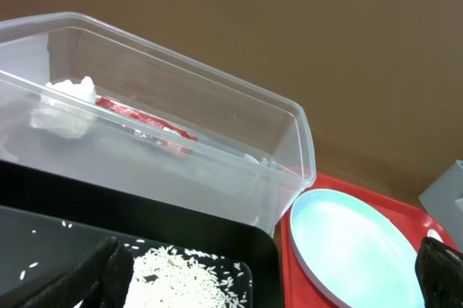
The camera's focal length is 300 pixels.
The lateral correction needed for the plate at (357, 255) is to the right.
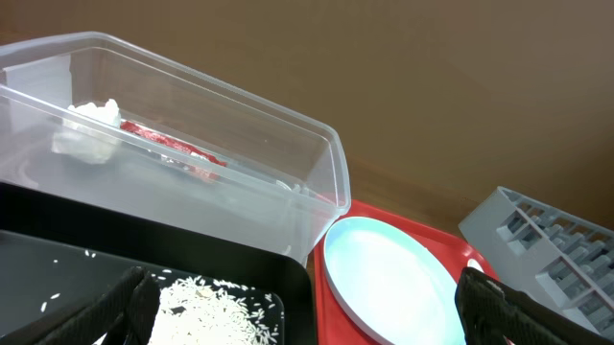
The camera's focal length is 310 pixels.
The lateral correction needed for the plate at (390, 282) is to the right.
